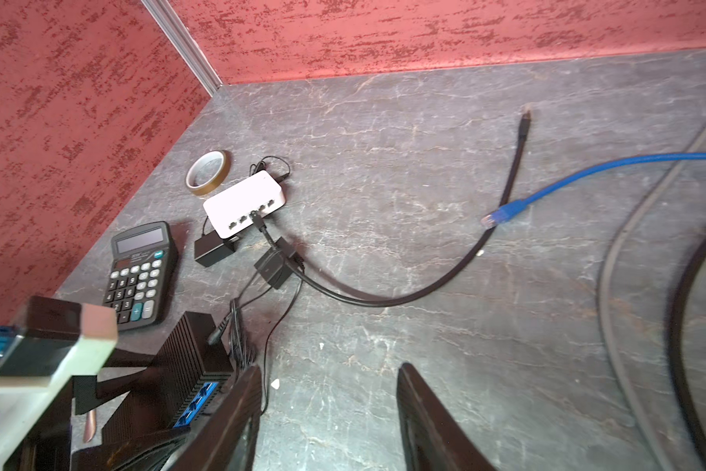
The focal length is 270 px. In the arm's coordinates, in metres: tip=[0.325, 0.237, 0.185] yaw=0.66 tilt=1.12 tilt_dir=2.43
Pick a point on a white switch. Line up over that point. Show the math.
White switch: pixel (245, 200)
Where the gripper would land: (400, 406)
Offset right in the image ≈ -0.169 m
Offset up in the image ≈ 0.232 m
Image right, in the arm's axes = (cos(yaw), sin(yaw)) = (cos(0.66), sin(0.66)) = (0.790, 0.613)
Image up, in the arm's axes = (-sin(yaw), cos(yaw)) = (-0.613, 0.790)
Move = offset right * image right + offset up * image up = -0.169 * (0.790, 0.613) + 0.232 * (-0.613, 0.790) = (-0.276, 0.080) m
New position = tip + move = (0.325, 0.237) + (-0.276, 0.080) = (0.049, 0.317) m
Length of the move = sqrt((-0.276)^2 + 0.080^2) = 0.287 m
Lined up before the move (within 0.02 m)? 0.287 >= 0.02, so no
